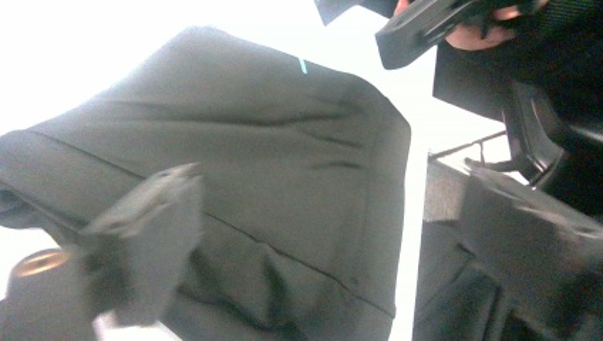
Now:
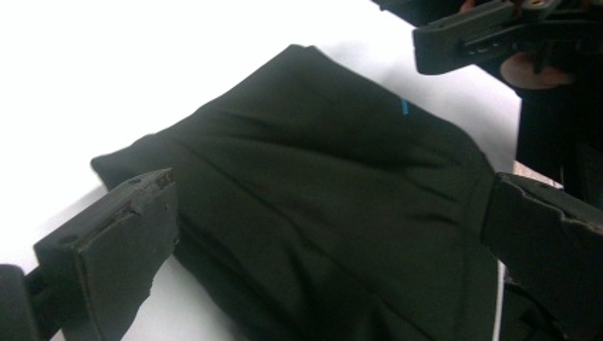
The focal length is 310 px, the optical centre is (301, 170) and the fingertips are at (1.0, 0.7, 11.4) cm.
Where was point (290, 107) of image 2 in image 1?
[185, 85]
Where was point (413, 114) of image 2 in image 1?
[312, 71]
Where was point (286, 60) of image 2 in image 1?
[181, 41]
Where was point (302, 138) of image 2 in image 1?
[193, 112]
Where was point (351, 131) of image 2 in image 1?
[250, 97]
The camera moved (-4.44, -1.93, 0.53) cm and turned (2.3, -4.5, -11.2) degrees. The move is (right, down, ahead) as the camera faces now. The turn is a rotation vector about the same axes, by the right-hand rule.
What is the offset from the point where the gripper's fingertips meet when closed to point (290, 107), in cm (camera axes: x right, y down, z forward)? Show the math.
In image 1: (185, 85)
Lens distortion: small
With the camera's turn undone = (185, 85) rotated by (-2.3, 4.5, 11.2) degrees = (230, 82)
Shift in x = 230 - 290 = -60 px
Pixels from centre = 230 - 301 = -71 px
Depth = (focal length * move right - pixels from centre * move ahead) / shift = (310 * (-4.44) - (-71) * 0.53) / (-60) = (-1376.4 - (-37.63)) / (-60) = -1338.77 / (-60) = 22.3 cm
Right of the camera = (x - centre x) * depth / focal length = (290 - 301) * 22.3 / 310 = -0.8 cm
Down from the camera = (y - centre y) * depth / focal length = (107 - 170) * 22.3 / 310 = -4.5 cm
Offset = (right, down, depth) - fingertips = (-0.8, -4.5, 22.3) - (1.0, 0.7, 11.4) = (-1.8, -5.2, 10.9) cm
Between the fingers? no
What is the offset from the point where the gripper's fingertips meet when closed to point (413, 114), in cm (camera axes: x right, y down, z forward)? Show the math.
In image 1: (312, 71)
Lens distortion: small
With the camera's turn undone = (312, 71) rotated by (-2.3, 4.5, 11.2) degrees = (354, 90)
Shift in x = 354 - 413 = -59 px
Pixels from centre = 354 - 301 = 53 px
Depth = (focal length * move right - pixels from centre * move ahead) / shift = (310 * (-4.44) - 53 * 0.53) / (-59) = (-1376.4 - 28.09) / (-59) = -1404.49 / (-59) = 23.8 cm
Right of the camera = (x - centre x) * depth / focal length = (413 - 301) * 23.8 / 310 = 8.6 cm
Down from the camera = (y - centre y) * depth / focal length = (114 - 170) * 23.8 / 310 = -4.3 cm
Offset = (right, down, depth) - fingertips = (8.6, -4.3, 23.8) - (1.0, 0.7, 11.4) = (7.6, -5.0, 12.4) cm
Between the fingers? no
